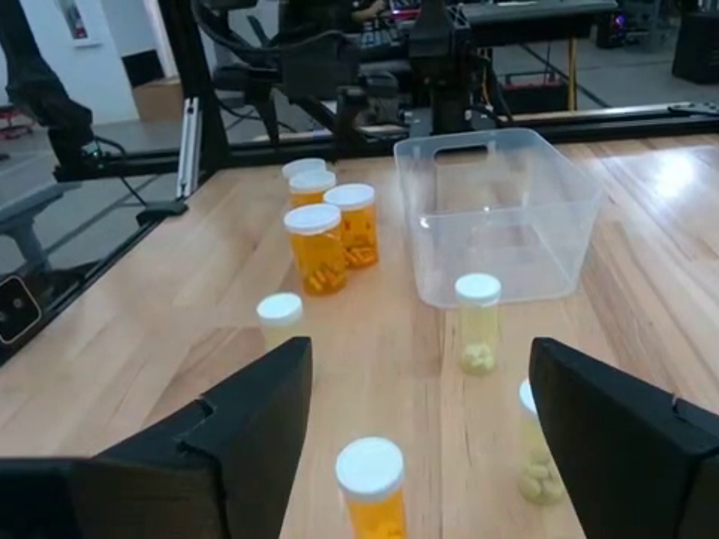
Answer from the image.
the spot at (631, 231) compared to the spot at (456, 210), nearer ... The spot at (631, 231).
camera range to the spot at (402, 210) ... 524 millimetres.
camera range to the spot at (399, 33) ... 604 millimetres.
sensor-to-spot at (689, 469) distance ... 58 millimetres.
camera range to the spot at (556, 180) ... 395 millimetres.
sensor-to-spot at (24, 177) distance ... 3203 millimetres.
